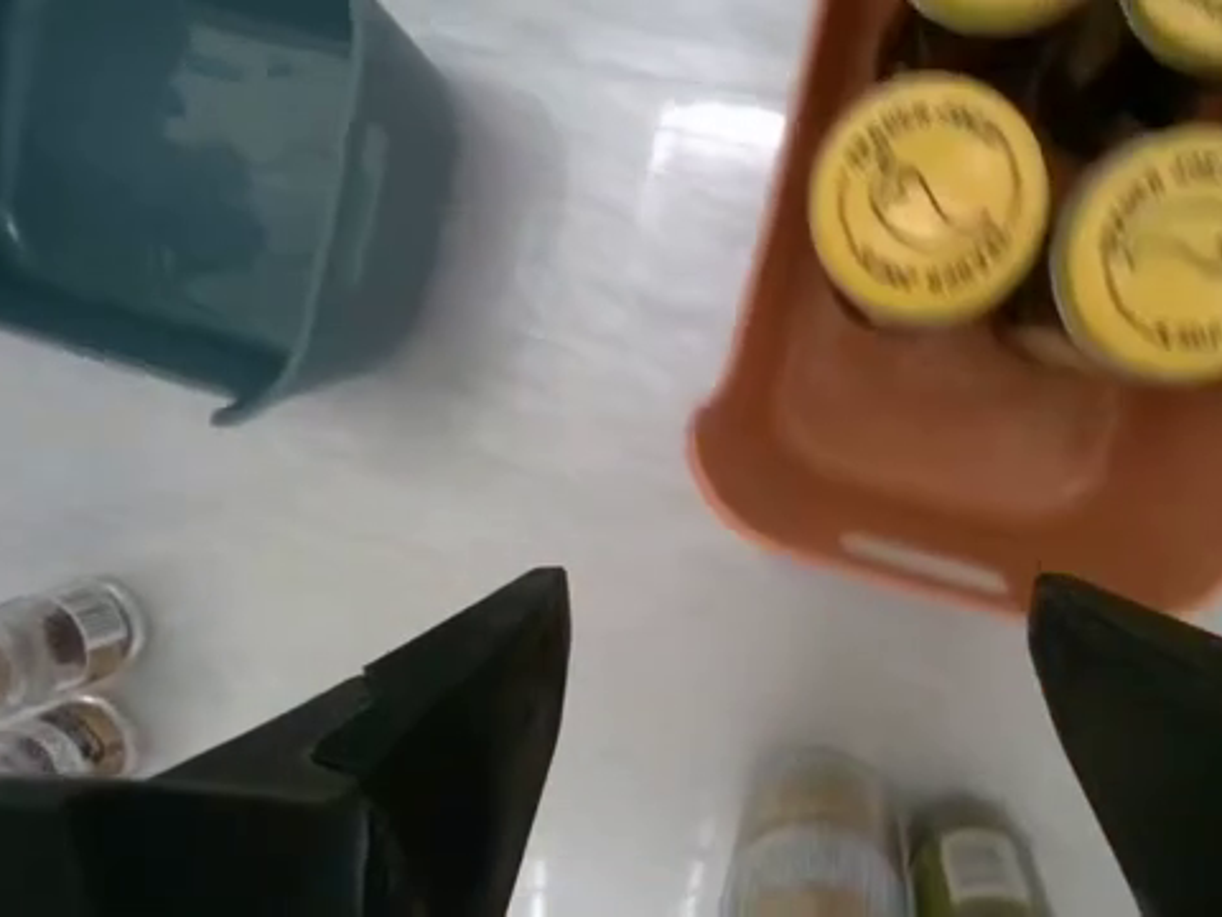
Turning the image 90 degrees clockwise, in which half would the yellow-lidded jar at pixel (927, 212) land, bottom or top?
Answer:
bottom
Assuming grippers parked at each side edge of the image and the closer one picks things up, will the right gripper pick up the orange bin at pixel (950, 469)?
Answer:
yes
